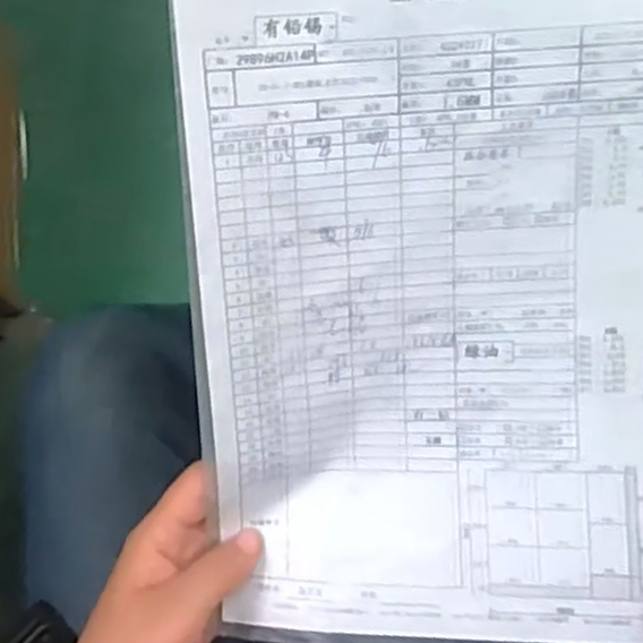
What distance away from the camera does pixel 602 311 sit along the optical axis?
35.4cm

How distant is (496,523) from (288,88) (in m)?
0.214

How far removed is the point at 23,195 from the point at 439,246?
0.831m

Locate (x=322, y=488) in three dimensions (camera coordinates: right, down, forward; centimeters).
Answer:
(0.0, 7.9, 38.1)

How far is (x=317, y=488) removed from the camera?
381 millimetres

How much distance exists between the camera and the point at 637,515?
0.358 meters

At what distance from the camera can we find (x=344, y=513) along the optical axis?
0.380m

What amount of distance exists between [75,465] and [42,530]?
0.045 meters

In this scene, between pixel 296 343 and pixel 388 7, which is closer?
pixel 388 7

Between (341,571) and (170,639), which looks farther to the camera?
(341,571)

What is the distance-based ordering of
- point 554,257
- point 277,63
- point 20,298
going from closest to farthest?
1. point 277,63
2. point 554,257
3. point 20,298

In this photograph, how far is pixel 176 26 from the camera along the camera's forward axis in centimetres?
29.4

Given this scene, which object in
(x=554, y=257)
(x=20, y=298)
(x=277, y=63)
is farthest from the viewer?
(x=20, y=298)

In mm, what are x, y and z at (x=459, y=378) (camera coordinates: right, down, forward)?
(62, 25, 365)

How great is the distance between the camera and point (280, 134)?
1.041 feet

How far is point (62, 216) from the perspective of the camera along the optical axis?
107.3 centimetres

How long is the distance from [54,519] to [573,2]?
0.431m

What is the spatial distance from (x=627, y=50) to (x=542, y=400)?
15.5 centimetres

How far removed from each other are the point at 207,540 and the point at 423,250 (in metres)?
0.169

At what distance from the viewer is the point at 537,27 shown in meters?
0.318

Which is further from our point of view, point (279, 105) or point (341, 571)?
point (341, 571)

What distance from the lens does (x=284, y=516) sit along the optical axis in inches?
14.99

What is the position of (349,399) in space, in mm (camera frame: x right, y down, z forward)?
(12, 35, 366)
